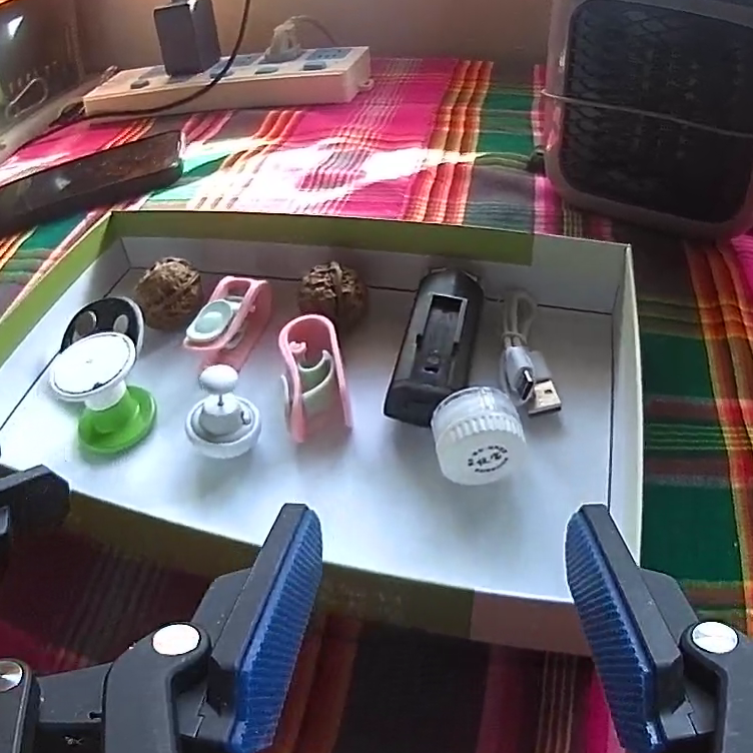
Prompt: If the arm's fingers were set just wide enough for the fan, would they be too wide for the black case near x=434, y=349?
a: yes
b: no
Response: a: yes

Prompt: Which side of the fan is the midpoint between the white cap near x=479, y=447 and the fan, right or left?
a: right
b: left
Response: b: left

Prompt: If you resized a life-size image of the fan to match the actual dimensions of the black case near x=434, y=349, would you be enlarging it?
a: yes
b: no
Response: b: no

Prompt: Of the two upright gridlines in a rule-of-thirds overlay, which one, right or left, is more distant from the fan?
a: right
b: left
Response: b: left

